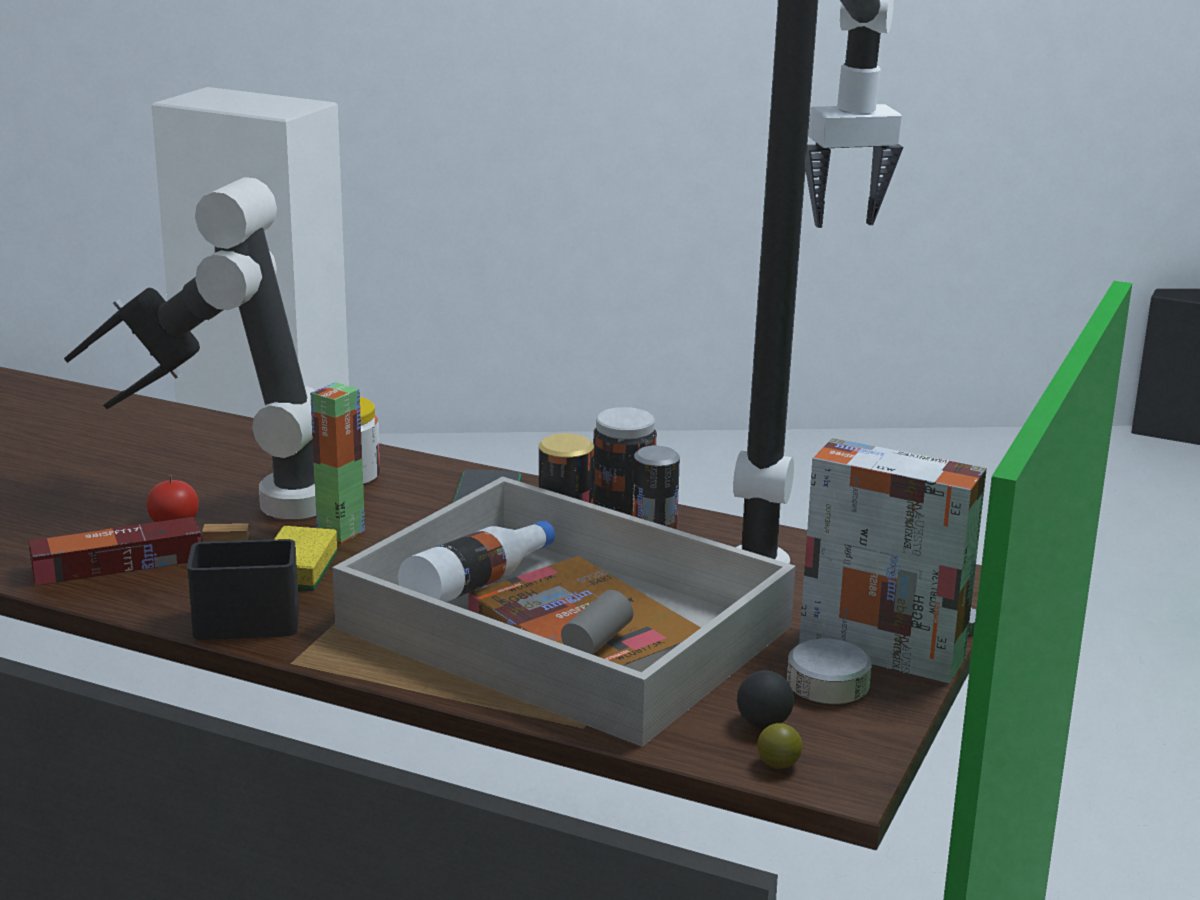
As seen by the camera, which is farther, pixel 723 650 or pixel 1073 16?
pixel 1073 16

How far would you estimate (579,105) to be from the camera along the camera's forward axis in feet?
13.87

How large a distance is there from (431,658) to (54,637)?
1.90 metres

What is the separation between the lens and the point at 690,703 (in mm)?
1794

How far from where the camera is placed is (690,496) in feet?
13.77

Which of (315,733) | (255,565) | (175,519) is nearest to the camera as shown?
(255,565)

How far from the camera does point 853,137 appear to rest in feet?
7.42

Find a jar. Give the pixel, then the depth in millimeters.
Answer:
[619, 454], 2160 millimeters

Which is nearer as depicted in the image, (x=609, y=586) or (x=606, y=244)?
(x=609, y=586)

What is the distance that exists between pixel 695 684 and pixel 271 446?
66.0cm

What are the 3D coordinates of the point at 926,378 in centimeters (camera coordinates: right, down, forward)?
(84.1, -18.4, 456.7)

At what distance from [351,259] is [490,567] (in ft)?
8.22

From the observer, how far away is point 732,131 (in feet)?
14.03

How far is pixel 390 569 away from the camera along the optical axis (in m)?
1.98

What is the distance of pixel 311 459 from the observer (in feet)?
7.17

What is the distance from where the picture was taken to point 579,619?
181.3cm

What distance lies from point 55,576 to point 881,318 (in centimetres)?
285.1

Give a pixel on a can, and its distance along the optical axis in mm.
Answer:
(829, 671), 1800 mm

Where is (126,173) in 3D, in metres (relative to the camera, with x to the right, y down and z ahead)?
(-1.124, -0.657, 4.213)
